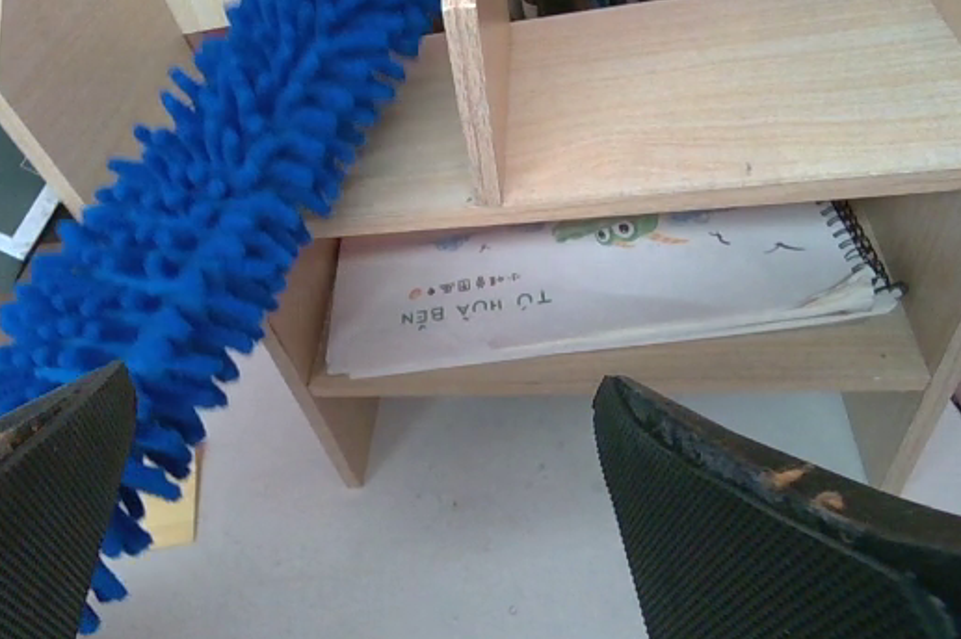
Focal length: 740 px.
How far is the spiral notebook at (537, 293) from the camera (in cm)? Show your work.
Real span ≈ 28.9 cm
Endpoints: (332, 309), (883, 266)
Span in pixels = sqrt((883 - 332)^2 + (309 - 266)^2) = 553 px
Distance from the camera = focal length * real span / span in pixels = 740 * 28.9 / 553 = 38.7 cm
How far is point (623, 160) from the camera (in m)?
0.297
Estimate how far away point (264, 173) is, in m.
0.268
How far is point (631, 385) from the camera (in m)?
0.135
